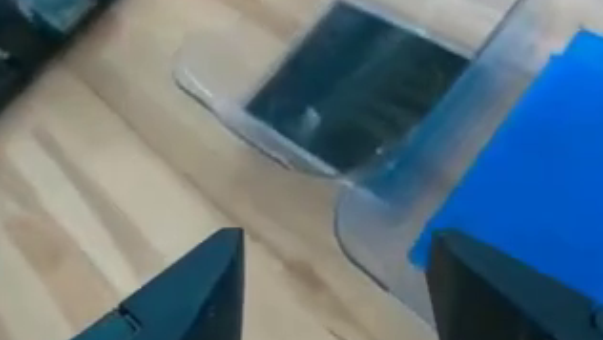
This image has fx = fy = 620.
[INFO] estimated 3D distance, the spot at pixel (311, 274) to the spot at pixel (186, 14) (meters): 0.288
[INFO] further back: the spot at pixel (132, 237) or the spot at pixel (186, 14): spot at pixel (186, 14)
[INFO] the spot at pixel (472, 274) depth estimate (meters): 0.094
